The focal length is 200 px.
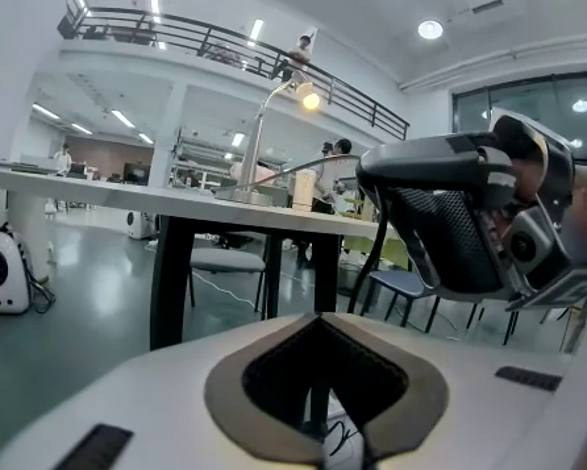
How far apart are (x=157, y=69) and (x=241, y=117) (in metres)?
1.784

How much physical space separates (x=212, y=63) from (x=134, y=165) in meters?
5.147

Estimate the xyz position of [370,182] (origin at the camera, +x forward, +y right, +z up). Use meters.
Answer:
(0.121, 0.050, 0.035)

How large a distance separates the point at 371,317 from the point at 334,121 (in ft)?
11.296

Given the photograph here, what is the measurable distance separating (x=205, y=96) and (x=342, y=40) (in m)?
3.332

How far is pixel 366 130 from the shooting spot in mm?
3655

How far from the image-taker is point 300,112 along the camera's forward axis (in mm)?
3106

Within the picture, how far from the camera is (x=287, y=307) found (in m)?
1.460

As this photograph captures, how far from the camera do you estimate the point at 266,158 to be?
3404 millimetres

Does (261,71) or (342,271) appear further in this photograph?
(261,71)

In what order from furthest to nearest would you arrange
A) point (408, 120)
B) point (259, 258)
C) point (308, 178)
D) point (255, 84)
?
point (408, 120) → point (255, 84) → point (259, 258) → point (308, 178)

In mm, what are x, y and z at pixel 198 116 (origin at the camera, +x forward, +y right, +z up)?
(3603, -2063, 2433)

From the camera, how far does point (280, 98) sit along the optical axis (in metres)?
2.903

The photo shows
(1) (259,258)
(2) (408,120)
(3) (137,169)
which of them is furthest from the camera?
(3) (137,169)

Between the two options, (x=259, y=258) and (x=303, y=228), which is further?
(x=259, y=258)

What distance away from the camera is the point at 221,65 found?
235.9cm

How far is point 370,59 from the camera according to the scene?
3.521m

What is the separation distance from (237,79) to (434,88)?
4818 millimetres

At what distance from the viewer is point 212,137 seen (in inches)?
175.84

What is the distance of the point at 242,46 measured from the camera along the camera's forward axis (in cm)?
258.3

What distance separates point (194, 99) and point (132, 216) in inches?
86.32

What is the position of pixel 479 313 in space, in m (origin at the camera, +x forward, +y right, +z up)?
(1.416, 1.794, -0.832)

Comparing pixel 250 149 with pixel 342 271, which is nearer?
pixel 250 149
